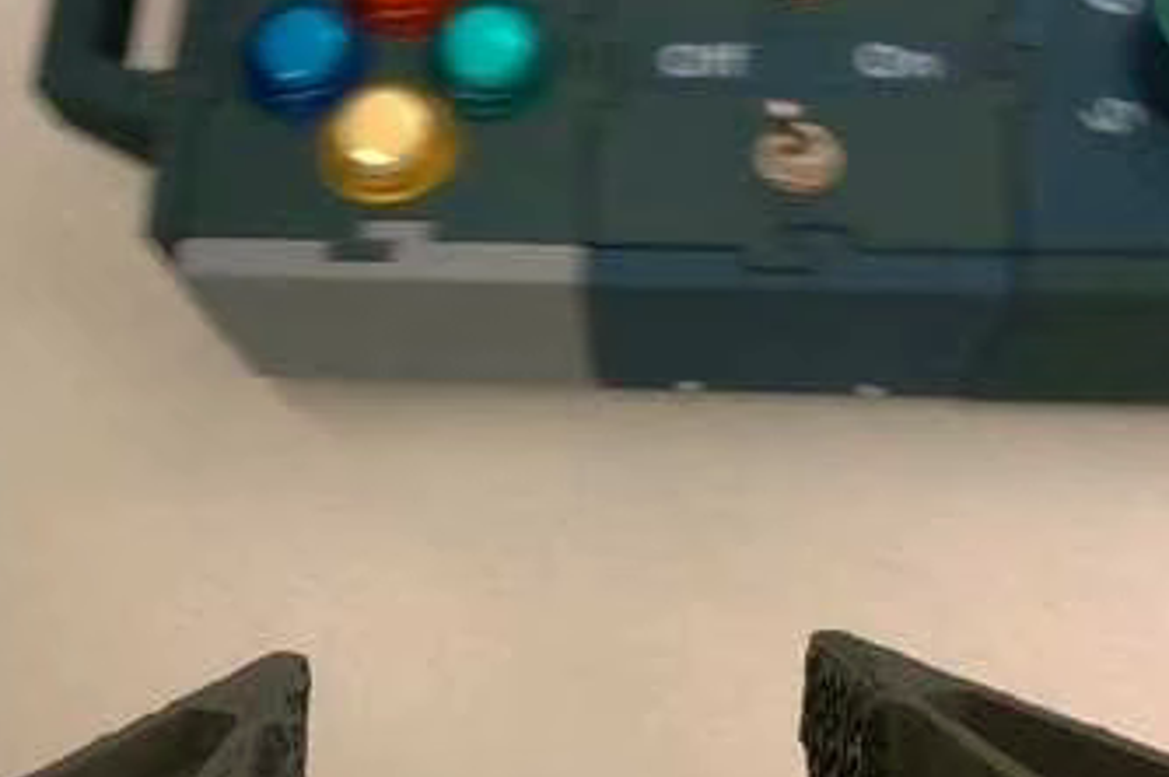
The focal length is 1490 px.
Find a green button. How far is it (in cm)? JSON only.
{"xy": [488, 50], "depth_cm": 35.8}
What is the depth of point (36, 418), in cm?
44.9
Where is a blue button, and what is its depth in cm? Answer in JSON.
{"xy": [302, 47], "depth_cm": 36.5}
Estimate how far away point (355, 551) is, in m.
0.424
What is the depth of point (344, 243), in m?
0.358
